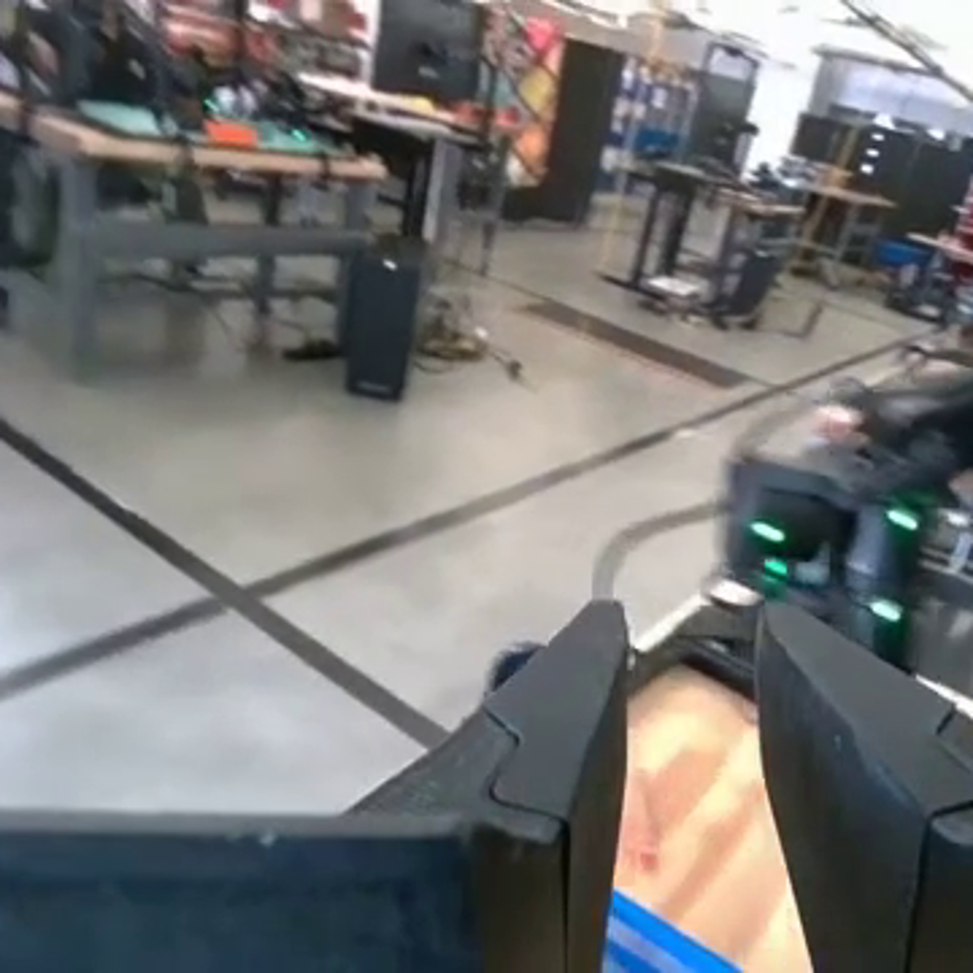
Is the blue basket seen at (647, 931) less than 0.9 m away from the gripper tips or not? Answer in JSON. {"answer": true}
